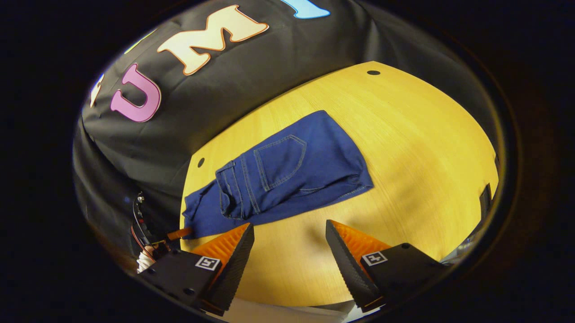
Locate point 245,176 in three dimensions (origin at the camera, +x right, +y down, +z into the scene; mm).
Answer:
(-105, 33, 346)

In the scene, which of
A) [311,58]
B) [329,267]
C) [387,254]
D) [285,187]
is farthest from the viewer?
[311,58]

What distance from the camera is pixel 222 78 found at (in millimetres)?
404

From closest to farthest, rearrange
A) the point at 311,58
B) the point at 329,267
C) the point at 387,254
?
the point at 387,254 → the point at 329,267 → the point at 311,58

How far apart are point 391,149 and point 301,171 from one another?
0.195 m

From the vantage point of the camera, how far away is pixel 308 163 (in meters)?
0.271

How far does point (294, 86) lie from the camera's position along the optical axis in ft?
1.737

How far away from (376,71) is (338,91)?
0.796ft

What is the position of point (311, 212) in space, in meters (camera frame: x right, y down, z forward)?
(0.044, 0.104, 0.259)

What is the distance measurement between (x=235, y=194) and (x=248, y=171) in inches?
3.06

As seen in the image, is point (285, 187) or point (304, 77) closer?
point (285, 187)

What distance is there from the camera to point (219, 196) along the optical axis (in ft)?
1.274

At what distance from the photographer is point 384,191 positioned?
0.209 m

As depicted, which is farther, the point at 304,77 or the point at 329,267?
the point at 304,77

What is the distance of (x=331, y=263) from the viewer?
7.37 inches

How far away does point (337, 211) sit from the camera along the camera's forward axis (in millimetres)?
236

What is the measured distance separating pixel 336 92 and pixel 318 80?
0.160m

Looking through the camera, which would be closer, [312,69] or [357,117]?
[357,117]

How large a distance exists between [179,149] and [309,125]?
69.2 centimetres

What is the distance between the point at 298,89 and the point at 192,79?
1.427 ft

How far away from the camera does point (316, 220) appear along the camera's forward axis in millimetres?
245

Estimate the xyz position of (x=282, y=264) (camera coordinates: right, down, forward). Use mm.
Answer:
(-11, 226, 223)

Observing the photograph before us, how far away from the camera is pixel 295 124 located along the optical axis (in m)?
0.358
